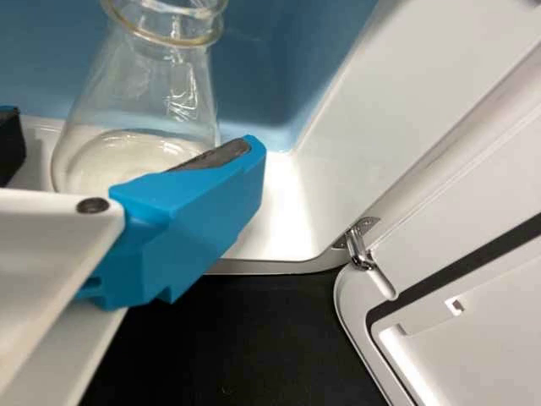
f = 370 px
- Tell me if point [453, 79] is nearer to the camera than 68 millimeters. Return a boolean.
= False
- Check whether the distance from the camera to point [509, 233] exceeds 82 millimeters. Return a boolean.
= True
- Tell me how far into the scene point [281, 126] sits, measured from the camera. Report lengths in millimetres. Just the number.
= 282
